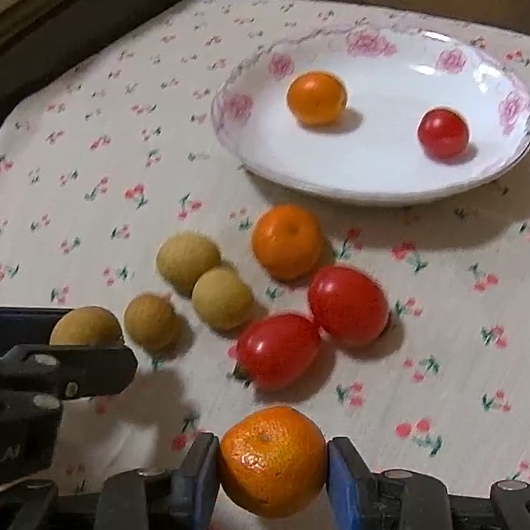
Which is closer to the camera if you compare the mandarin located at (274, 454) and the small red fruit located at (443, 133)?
the mandarin
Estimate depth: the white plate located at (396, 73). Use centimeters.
31.9 centimeters
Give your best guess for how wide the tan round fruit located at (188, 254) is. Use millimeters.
28 millimeters
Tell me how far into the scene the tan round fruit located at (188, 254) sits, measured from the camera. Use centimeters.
23.9 centimeters
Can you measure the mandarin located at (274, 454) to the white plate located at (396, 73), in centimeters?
28.8 centimeters
